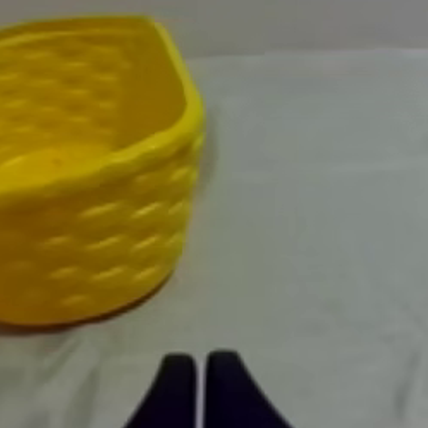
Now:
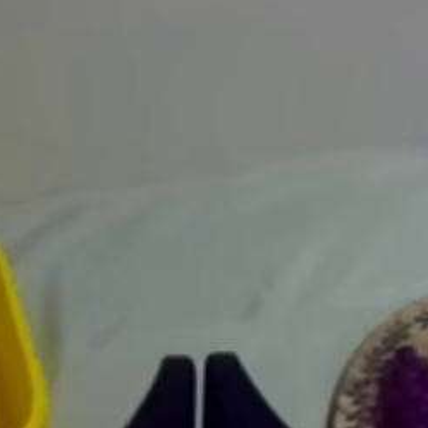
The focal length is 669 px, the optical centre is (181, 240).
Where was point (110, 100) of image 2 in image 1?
out of view
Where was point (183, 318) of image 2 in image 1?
[355, 148]
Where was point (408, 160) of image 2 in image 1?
out of view
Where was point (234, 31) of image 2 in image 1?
out of view
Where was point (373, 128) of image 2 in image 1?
out of view
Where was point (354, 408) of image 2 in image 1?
out of view
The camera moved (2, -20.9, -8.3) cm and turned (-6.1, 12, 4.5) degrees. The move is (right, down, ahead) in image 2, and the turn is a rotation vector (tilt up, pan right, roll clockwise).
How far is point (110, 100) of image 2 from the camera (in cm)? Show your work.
Same point in image 1: out of view, so can't triangulate
Depth by eye: about 66.7 cm
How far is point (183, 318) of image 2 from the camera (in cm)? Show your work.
Same point in image 1: (355, 148)
Lens distortion: too large to triangulate
Depth by eye: about 61.2 cm
